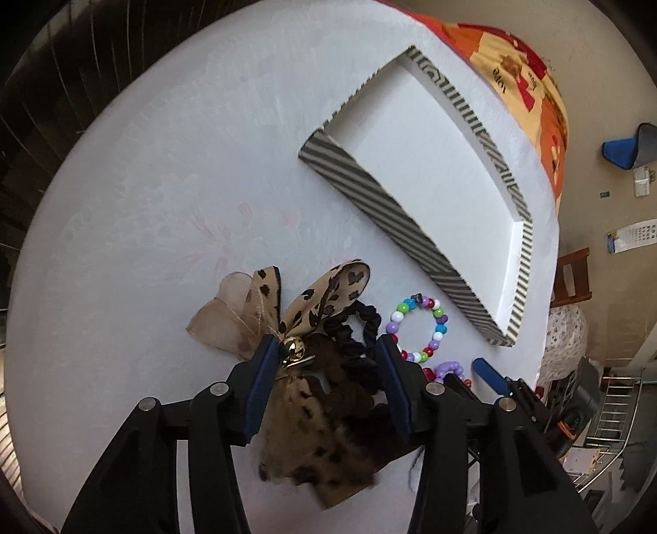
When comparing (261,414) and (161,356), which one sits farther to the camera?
(161,356)

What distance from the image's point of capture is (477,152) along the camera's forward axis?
28.4 centimetres

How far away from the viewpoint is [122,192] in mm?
103

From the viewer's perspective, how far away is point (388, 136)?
203 mm

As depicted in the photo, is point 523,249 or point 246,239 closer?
point 246,239

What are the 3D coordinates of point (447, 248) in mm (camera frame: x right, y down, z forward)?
(121, -28, 235)

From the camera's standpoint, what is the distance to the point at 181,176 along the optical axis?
0.399 ft

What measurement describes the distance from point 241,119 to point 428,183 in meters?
0.181

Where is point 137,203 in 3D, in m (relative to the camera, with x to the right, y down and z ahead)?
(-0.108, -0.041, 0.108)

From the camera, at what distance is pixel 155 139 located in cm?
11.1

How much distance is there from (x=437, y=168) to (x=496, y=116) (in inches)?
8.75

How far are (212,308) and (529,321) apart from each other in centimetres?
56.0

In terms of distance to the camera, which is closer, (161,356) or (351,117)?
(161,356)

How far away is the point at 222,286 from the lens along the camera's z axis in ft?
0.414

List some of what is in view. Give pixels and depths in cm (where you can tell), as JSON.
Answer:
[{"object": "leopard-print bow hair tie", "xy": [316, 307]}, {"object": "orange patterned cloth", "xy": [530, 78]}, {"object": "wooden chair", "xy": [575, 279]}, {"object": "black scrunchie", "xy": [361, 328], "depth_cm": 17.6}, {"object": "multicoloured bead bracelet", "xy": [419, 328]}]

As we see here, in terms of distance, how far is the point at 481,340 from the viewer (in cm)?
27.1

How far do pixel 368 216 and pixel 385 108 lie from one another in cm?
12.3

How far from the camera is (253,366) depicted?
0.297 ft
